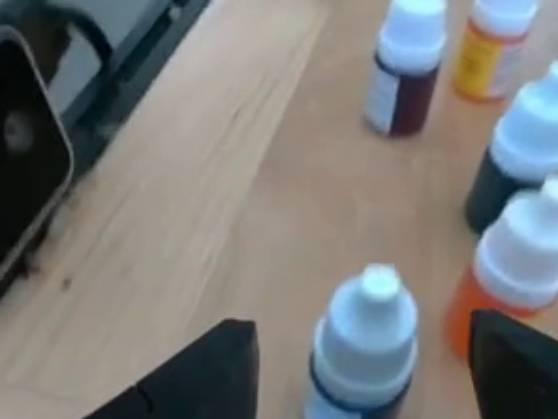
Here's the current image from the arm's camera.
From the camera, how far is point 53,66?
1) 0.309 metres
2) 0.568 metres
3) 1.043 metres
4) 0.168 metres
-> 4)
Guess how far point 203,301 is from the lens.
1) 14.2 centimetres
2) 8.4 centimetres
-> 1)
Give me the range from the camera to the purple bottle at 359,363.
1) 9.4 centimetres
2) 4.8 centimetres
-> 1)
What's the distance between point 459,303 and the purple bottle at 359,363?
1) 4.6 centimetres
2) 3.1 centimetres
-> 1)
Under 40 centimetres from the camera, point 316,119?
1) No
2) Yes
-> 2)
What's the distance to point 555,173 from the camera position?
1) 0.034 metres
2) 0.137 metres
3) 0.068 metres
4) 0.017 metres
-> 2)
